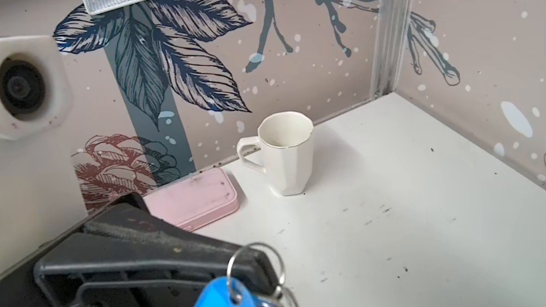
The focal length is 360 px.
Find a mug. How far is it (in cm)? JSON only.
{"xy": [284, 154], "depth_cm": 52.6}
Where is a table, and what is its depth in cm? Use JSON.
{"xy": [500, 306], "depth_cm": 42.8}
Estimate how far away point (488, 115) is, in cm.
62.0
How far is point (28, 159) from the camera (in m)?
0.14
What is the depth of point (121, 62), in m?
0.57
